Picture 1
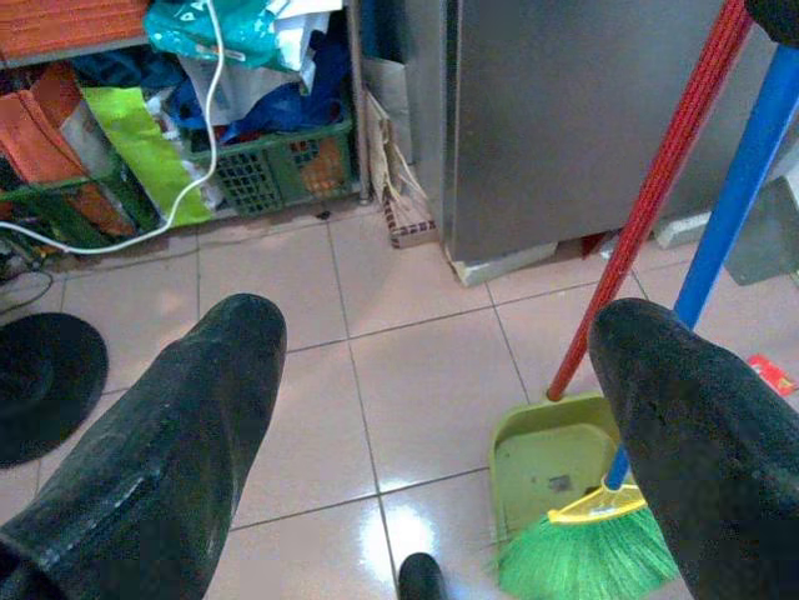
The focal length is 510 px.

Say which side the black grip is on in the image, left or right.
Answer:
left
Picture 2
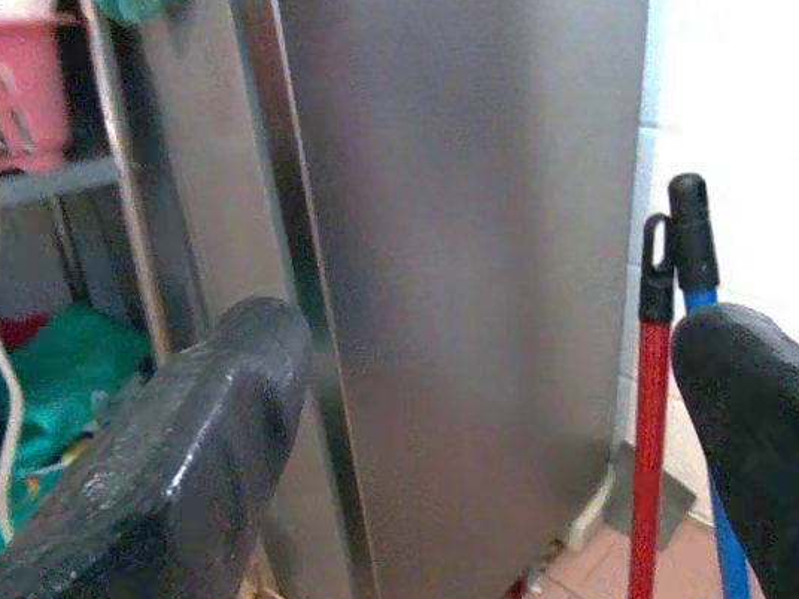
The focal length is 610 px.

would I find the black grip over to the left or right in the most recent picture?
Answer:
right
